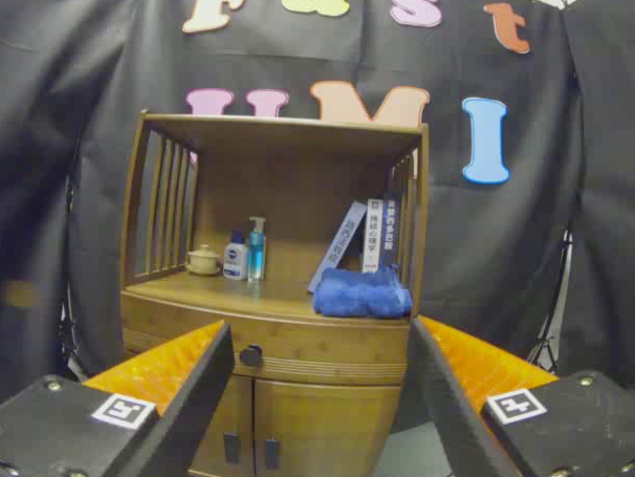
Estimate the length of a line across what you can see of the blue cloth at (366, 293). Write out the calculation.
True span ≈ 16.4 cm
Edge pixels: (314, 293), (408, 293)
Span in pixels = 408 - 314 = 94 px
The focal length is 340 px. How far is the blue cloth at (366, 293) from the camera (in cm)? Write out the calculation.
Depth = focal length · true span / span in pixels = 340 · 16.4 / 94 = 59.3 cm
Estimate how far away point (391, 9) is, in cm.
102.4
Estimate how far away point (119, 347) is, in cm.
83.8
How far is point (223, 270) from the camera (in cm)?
84.1
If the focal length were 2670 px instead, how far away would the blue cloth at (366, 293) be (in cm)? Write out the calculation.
Depth = focal length · true span / span in pixels = 2670 · 16.4 / 94 = 465.8 cm
